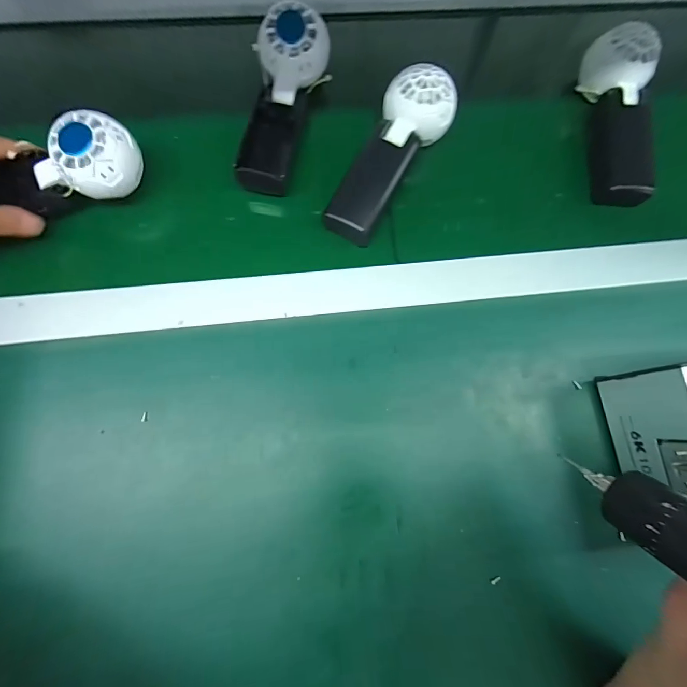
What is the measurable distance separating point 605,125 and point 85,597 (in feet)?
2.076

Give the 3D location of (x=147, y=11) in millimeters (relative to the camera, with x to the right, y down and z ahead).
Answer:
(-221, -373, 410)

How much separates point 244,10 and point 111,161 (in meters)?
0.252

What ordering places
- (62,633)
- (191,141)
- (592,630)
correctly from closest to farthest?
(592,630) < (62,633) < (191,141)

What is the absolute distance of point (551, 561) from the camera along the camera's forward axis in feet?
0.898

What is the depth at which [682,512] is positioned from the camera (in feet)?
0.561

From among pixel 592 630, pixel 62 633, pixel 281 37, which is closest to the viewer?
pixel 592 630

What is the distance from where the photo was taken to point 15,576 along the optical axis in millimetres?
280

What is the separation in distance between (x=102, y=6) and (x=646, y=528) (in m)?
0.660

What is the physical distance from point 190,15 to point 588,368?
555 millimetres

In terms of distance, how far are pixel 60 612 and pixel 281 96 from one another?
0.475m

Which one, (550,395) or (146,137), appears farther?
(146,137)

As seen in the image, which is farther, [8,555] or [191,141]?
[191,141]

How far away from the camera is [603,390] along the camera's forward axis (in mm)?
297

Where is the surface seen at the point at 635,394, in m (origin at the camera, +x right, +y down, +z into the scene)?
(0.215, 0.037, 0.268)

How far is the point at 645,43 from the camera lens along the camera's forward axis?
1.089 feet

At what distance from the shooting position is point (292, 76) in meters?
0.337

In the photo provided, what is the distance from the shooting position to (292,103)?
346mm

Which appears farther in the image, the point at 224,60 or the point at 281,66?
the point at 224,60

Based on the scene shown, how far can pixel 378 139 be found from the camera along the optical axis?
32.8cm

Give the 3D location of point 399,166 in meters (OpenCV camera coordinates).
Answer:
(0.049, -0.154, 0.317)

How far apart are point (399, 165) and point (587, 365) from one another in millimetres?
237

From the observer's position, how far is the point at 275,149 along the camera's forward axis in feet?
1.105
